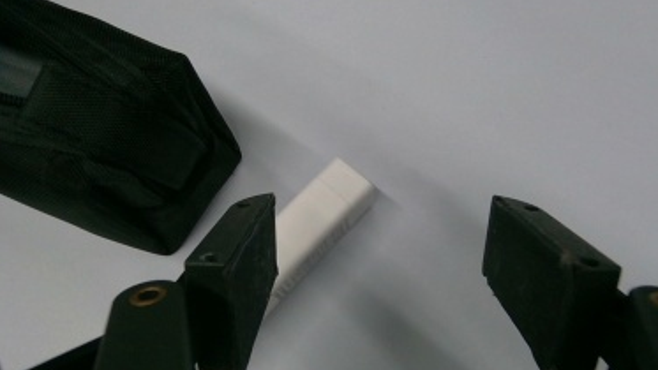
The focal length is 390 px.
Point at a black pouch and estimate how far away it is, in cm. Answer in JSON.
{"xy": [103, 143], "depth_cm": 10.2}
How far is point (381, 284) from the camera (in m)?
0.148
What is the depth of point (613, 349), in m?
0.065
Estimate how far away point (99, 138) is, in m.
0.101
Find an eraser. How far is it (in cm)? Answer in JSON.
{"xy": [316, 219], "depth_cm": 13.8}
